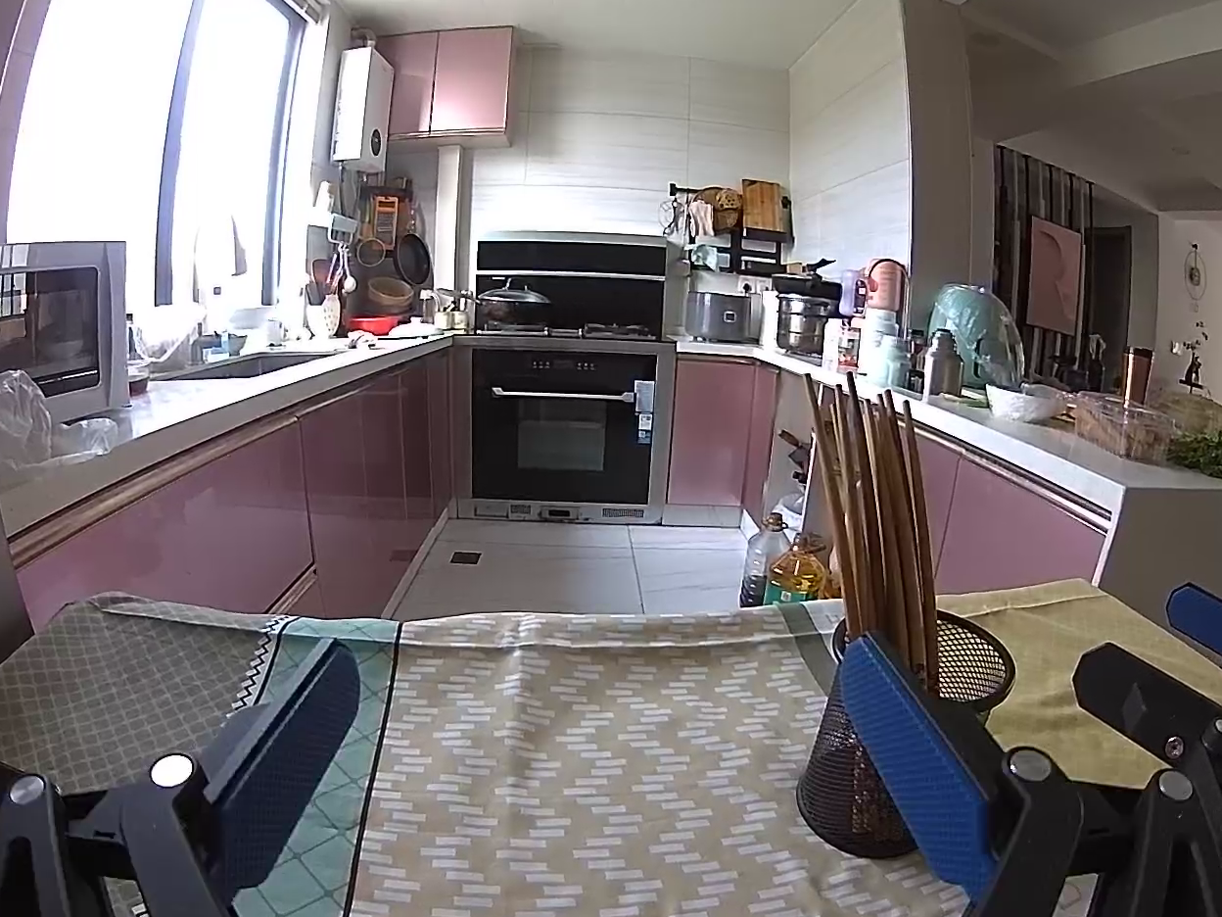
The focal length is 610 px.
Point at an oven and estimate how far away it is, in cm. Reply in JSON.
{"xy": [571, 421], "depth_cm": 249.8}
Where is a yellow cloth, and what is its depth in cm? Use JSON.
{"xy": [1049, 624], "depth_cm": 40.5}
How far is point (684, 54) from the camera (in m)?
2.540
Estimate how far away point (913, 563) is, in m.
0.268
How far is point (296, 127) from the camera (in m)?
1.918
